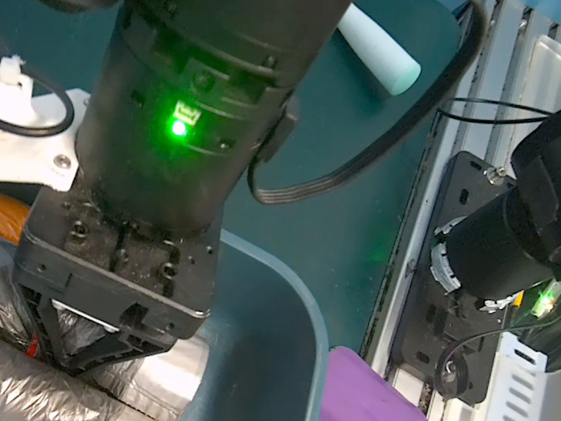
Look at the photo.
i need the depth for the spot at pixel (111,294)
A rough figure will do.
Answer: 171 millimetres
In terms of distance from the camera, by what margin does the spot at pixel (441,292) exceed the spot at pixel (239,416)? A rough figure will do.
Answer: 136 millimetres
Is the spot at pixel (341,375) nearer to the camera than the spot at pixel (394,32), or the other way round?
Answer: The spot at pixel (341,375)
How far from the camera would you say the spot at pixel (378,364) is? A rough figure will do.
Answer: 406 millimetres
What depth would a depth sensor at the camera report for the spot at pixel (141,194)? A rough figure will do.
Answer: 178 millimetres
Please estimate how far the spot at pixel (341,375) lies from the spot at pixel (394,32). A rough figure will do.
Answer: 344 millimetres
What is the true 3D distance from the spot at pixel (239,416) to the spot at pixel (111,294)? A rough figure will do.
Answer: 178 millimetres
Let me check the distance from the spot at pixel (441,292) to the spot at pixel (141,194). A rough figure will do.
Answer: 328 millimetres
